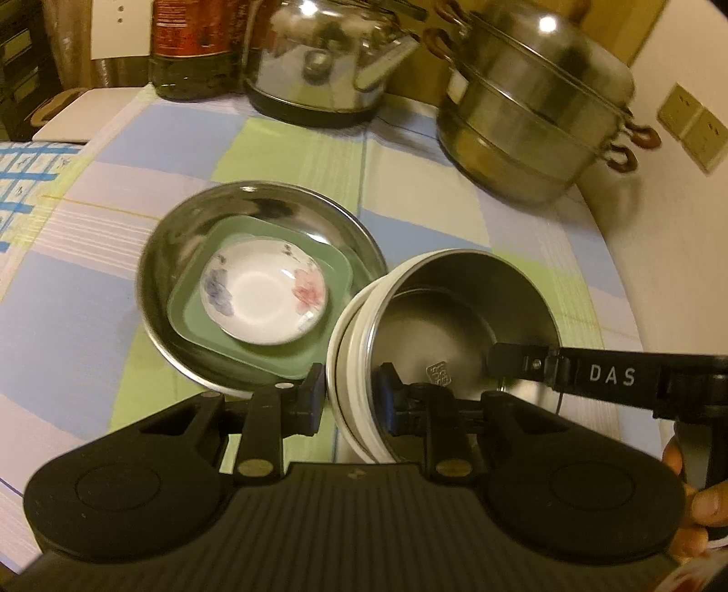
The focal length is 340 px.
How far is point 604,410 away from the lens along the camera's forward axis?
30.6 cm

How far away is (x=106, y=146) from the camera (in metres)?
0.334

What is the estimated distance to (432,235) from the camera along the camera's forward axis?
0.384m

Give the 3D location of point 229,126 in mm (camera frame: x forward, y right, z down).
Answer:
(410, -177, -224)

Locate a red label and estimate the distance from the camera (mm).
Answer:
(191, 46), 346 mm

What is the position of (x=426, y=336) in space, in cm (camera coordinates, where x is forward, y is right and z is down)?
(19.0, 4.0, 2.7)

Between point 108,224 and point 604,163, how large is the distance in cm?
83.1

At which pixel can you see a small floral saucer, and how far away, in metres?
(264,298), 0.284 metres

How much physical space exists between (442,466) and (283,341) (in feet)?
0.681

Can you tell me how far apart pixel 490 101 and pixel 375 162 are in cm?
17.9

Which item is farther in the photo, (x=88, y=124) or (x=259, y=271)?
(x=88, y=124)

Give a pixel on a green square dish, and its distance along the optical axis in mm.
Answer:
(200, 319), 258 mm

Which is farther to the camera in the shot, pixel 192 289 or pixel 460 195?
pixel 460 195

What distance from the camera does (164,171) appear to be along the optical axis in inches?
13.27

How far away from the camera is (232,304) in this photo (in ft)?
0.897

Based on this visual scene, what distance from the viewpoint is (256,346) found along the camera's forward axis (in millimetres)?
260

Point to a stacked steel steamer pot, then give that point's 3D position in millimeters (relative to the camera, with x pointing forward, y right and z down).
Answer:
(537, 105), at (338, 227, -229)

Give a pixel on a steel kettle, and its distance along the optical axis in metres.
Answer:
(319, 59), 0.376 metres

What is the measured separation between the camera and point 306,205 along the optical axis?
32.0 centimetres

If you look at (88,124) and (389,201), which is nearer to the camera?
(389,201)

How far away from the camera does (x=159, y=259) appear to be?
0.819ft

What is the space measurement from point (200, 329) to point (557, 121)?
0.462m

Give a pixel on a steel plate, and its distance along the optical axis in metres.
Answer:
(182, 242), 0.270 metres
